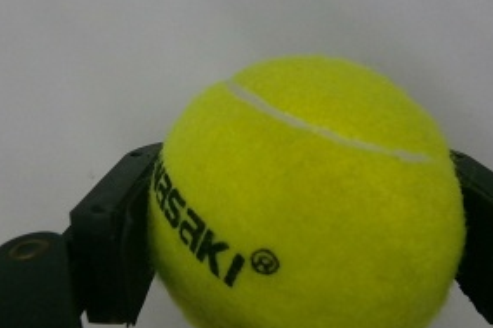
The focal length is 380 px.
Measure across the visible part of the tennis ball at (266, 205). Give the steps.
Actual span ~ 5.8 cm
Edge pixels: (150, 205), (460, 205)
Span in pixels = 460 - 150 = 310 px
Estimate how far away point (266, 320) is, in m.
0.06
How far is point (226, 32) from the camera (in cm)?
13.8
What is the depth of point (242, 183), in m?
0.06
